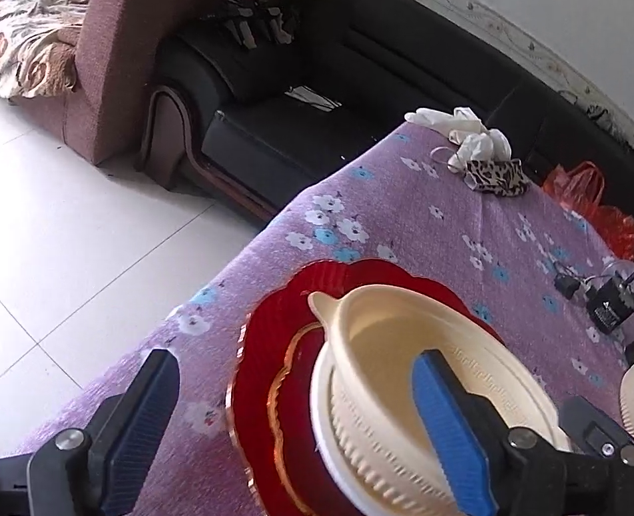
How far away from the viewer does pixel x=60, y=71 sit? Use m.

The depth is 1.031 metres.

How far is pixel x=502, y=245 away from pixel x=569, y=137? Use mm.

Roughly 1162 millimetres in a straight line.

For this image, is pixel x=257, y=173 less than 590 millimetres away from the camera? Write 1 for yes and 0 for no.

0

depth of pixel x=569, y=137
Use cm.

That's 127.3 centimetres.

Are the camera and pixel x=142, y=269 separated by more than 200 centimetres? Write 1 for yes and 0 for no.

0

